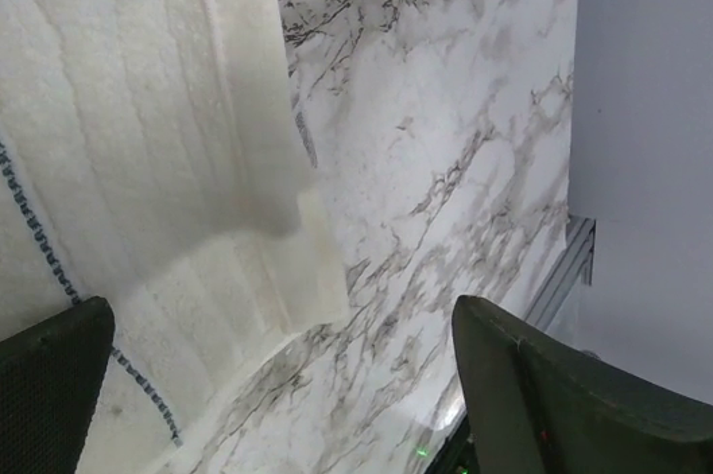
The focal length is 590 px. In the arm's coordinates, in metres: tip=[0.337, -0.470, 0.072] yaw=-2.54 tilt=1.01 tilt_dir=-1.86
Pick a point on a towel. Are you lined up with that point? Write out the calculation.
Towel: pixel (20, 151)
Going straight down, the gripper lands at: (190, 276)
Offset right in the image ≈ -0.044 m
Offset up in the image ≈ 0.042 m
Image right, in the arm's axes = (cos(yaw), sin(yaw)) = (cos(-2.54), sin(-2.54)) = (-0.824, -0.566)
Image up, in the arm's axes = (-sin(yaw), cos(yaw)) = (0.566, -0.824)
Move = offset right × image right + offset up × image up = -0.044 × (-0.824, -0.566) + 0.042 × (0.566, -0.824) = (0.060, -0.010) m
Goal = tip + move = (0.337, -0.470) + (0.060, -0.010) = (0.397, -0.480) m
Distance to move = √(0.060² + (-0.010)²) = 0.061 m
Lined up (within 0.02 m)? 0.061 ≥ 0.02, so no
